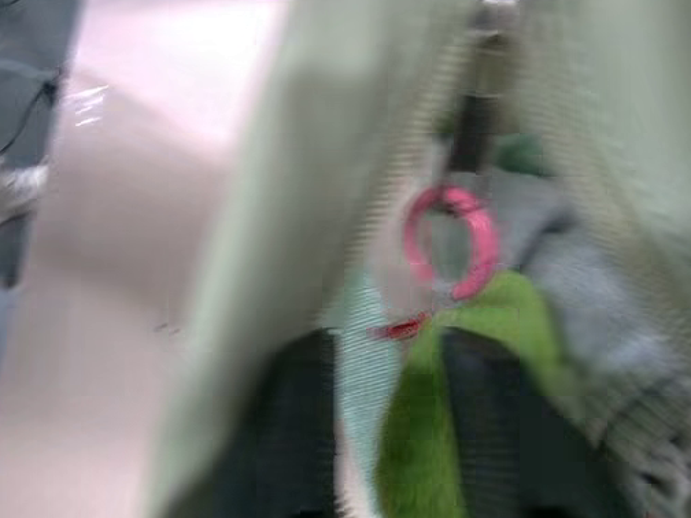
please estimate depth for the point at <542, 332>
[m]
0.10 m.
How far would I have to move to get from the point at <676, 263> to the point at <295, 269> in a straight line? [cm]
6 cm.
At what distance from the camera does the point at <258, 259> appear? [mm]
80 mm.
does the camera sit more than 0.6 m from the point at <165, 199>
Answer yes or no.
No.
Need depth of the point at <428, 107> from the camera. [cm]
9 cm.
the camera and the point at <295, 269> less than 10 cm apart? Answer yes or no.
Yes.
